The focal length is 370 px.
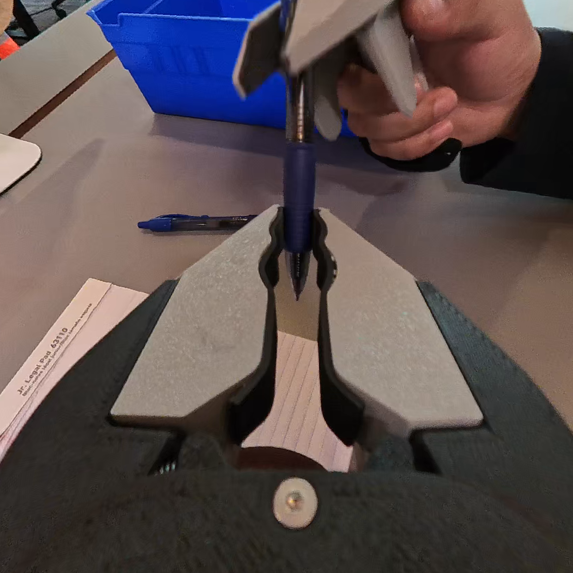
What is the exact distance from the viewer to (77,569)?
4.9 cm

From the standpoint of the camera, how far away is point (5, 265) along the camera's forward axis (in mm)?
296

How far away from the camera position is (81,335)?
0.254m

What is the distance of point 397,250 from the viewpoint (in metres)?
0.255

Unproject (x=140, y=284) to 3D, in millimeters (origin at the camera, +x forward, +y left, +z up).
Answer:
(269, 103, 4)

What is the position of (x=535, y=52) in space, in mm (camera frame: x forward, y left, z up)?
(189, -140, 131)

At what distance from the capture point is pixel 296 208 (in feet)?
0.417

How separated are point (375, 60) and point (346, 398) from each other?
114mm

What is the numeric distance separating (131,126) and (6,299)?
20.4 centimetres

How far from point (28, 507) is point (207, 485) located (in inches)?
1.01

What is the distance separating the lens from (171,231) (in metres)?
0.289

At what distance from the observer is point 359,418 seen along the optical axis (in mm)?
72

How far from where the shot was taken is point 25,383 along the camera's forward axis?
241 millimetres

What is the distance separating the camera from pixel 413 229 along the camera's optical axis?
10.29 inches

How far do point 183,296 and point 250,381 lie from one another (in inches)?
1.17

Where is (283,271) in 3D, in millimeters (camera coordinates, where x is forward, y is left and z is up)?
(257, 1, 12)
